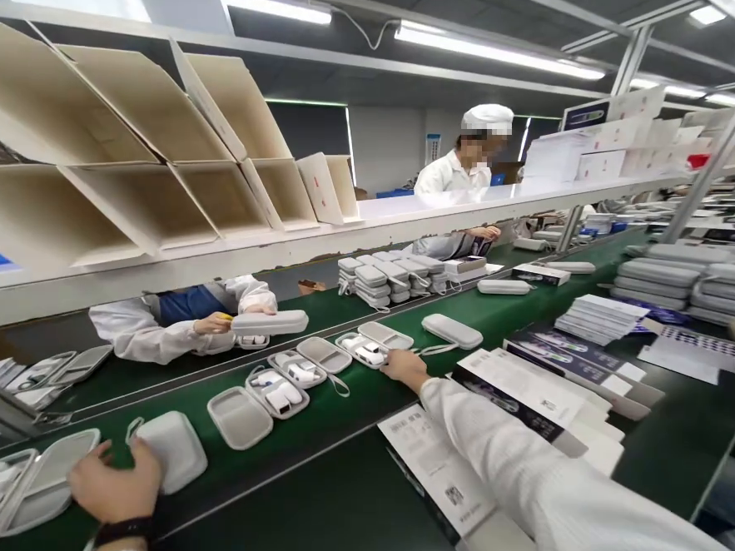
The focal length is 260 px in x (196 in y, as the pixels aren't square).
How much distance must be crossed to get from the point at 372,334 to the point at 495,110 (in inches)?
46.05

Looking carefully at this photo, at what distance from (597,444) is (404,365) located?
1.062 feet

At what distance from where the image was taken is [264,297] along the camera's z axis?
0.77m

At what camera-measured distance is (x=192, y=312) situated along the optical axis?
0.85 metres

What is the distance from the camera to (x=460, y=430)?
14.12 inches

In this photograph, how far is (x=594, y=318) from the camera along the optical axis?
2.279 feet

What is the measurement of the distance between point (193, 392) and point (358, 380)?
1.568 feet

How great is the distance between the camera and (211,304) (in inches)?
34.59

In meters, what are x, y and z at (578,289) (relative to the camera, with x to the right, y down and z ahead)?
(0.891, 0.079, 1.115)

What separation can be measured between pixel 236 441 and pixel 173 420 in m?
0.14

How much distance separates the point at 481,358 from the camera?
1.725ft

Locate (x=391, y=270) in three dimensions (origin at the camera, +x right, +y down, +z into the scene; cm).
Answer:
(8.7, -2.4, 95.3)

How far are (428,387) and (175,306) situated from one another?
0.82m

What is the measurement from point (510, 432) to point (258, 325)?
520 millimetres

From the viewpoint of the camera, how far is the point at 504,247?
177.3 cm

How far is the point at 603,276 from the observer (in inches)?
42.31

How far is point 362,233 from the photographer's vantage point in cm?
33.9

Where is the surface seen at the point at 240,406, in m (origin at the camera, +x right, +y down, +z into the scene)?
(-0.278, 0.379, 0.550)
